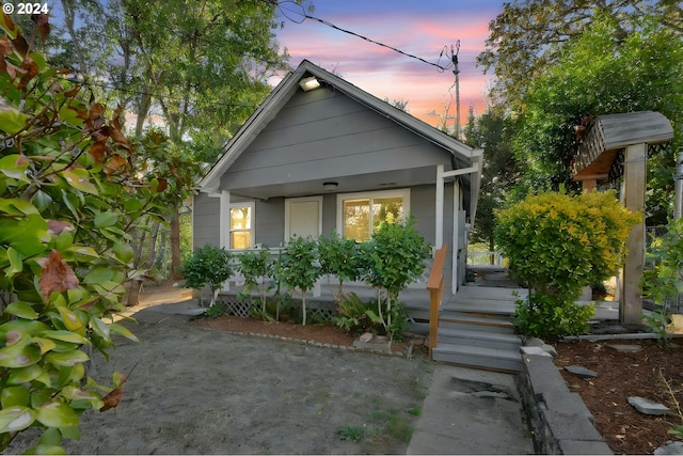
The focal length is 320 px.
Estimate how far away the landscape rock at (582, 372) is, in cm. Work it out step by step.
Edges: (563, 367), (597, 376)
True span ≈ 36.4 cm
Span in pixels = √((597 - 563)² + (376 - 367)²) = 35 px
Depth = focal length × true span / span in pixels = 320 × 36.4 / 35 = 332.8 cm
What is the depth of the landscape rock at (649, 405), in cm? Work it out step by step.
Edges: (627, 398), (671, 412)
True span ≈ 36.2 cm
Span in pixels = √((671 - 627)² + (412 - 398)²) = 46 px
Depth = focal length × true span / span in pixels = 320 × 36.2 / 46 = 251.8 cm
